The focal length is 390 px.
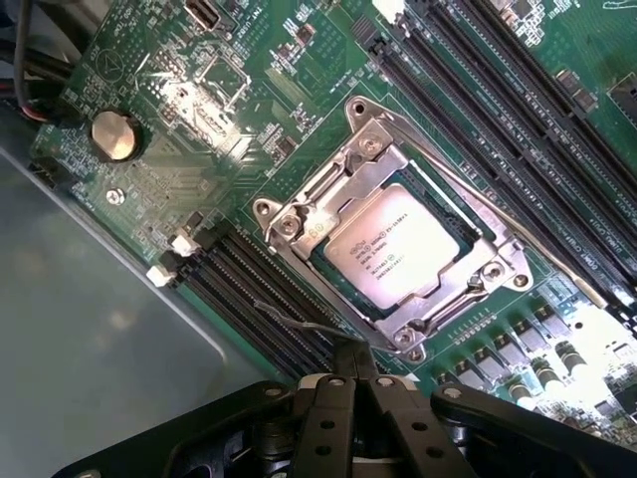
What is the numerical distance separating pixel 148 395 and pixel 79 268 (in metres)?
0.065

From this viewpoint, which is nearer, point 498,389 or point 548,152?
point 548,152

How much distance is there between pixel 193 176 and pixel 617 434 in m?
0.219

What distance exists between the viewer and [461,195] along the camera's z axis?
0.485ft

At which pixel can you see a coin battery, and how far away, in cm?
(114,134), 16.1 cm

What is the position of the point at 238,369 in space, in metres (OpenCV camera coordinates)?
(-0.038, 0.060, 0.186)

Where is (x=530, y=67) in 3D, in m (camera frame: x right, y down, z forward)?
(0.071, -0.059, 0.130)

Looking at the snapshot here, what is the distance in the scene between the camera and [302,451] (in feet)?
0.247

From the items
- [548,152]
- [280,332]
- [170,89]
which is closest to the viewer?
[548,152]

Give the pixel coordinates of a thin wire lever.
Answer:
[299,321]

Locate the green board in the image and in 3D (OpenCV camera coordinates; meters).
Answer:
[169, 189], at (-0.065, -0.024, 0.171)

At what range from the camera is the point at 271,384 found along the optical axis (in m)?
0.107

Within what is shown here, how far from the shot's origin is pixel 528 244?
15.2cm

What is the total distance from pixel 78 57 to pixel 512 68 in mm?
181

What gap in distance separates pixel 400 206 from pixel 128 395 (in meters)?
0.130

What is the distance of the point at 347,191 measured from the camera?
151 millimetres

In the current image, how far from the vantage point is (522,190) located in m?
0.143

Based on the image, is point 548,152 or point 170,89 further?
point 170,89

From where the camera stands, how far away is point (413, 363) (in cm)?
17.7

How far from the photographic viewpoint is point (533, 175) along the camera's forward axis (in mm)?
142
